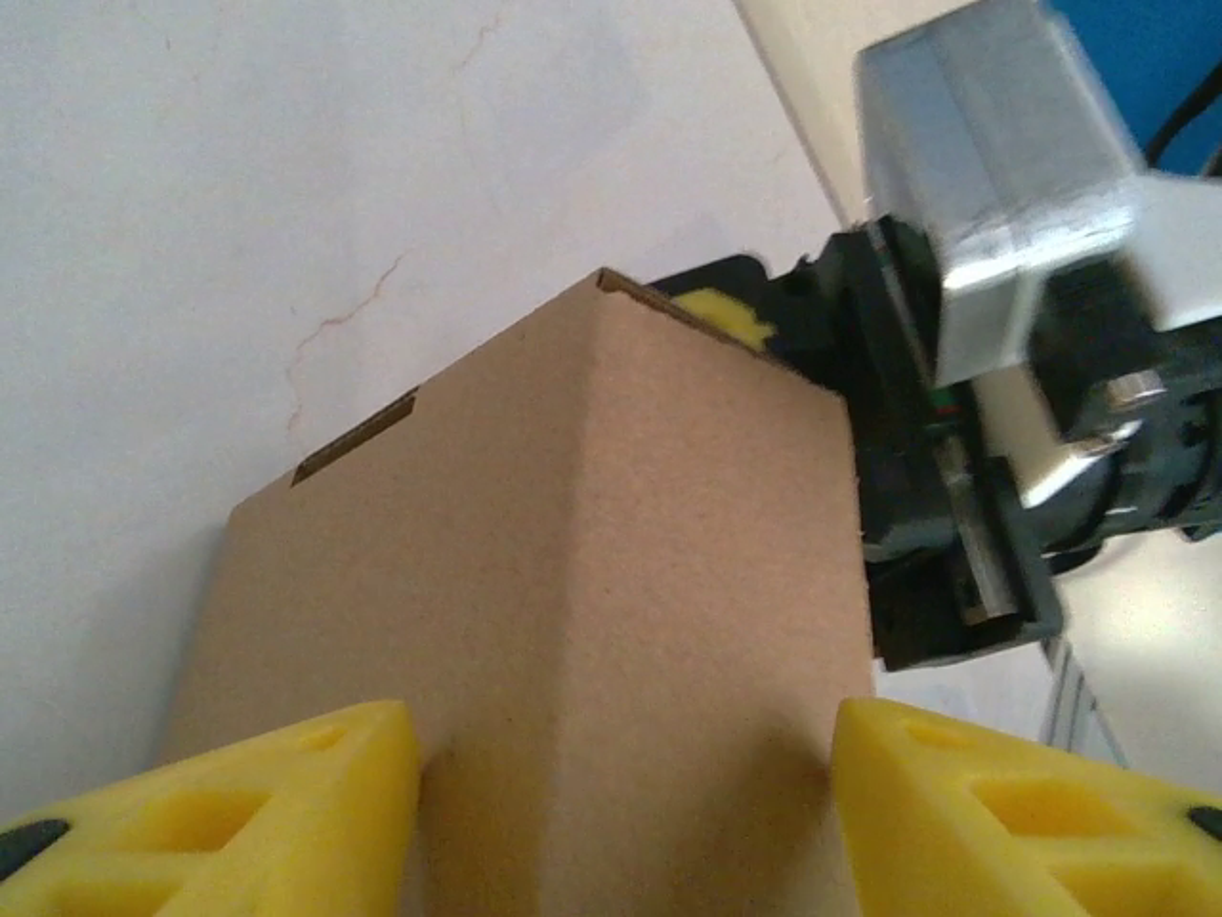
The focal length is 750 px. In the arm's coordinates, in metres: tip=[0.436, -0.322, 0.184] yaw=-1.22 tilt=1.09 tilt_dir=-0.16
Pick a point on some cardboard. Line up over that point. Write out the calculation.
Cardboard: at (583, 549)
Spot straight below the gripper: (624, 737)
Offset right in the image ≈ -0.010 m
Offset up in the image ≈ 0.022 m
Image right, in the arm's axes = (cos(yaw), sin(yaw)) = (cos(-1.22), sin(-1.22)) = (0.344, -0.939)
Image up, in the arm's axes = (-sin(yaw), cos(yaw)) = (0.939, 0.344)
Move = offset right · image right + offset up · image up = -0.010 · (0.344, -0.939) + 0.022 · (0.939, 0.344) = (0.017, 0.017) m
New position = tip + move = (0.436, -0.322) + (0.017, 0.017) = (0.453, -0.305) m
Distance to move = √(0.017² + 0.017²) = 0.024 m
Lined up to begin with (within 0.02 m)? 0.024 ≥ 0.02, so no
